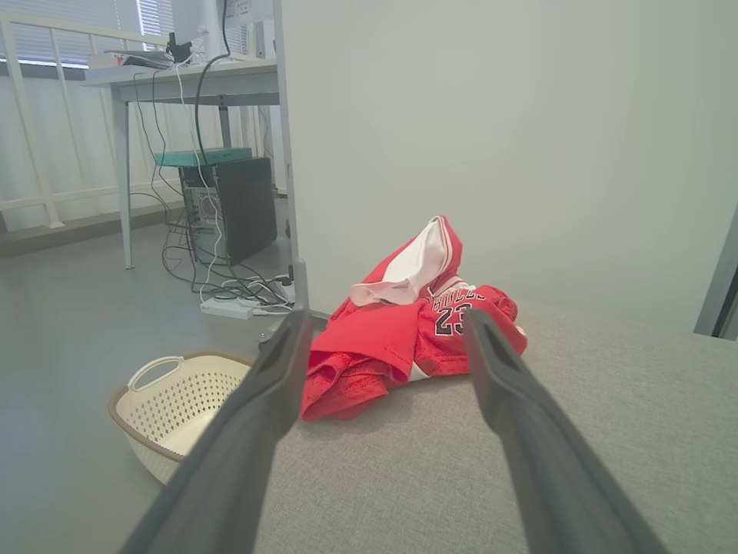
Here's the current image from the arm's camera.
Of point (290, 492) and point (367, 345), which has the smaller depth? -> point (290, 492)
does the camera sit more than 17in from point (652, 471)
Reply YES or NO. -> NO
Estimate the real-world distance between point (93, 278) and point (367, 345). In inches, please. -> 76.5in
i need the depth for point (410, 502)
In inches, please. -> 9.7in
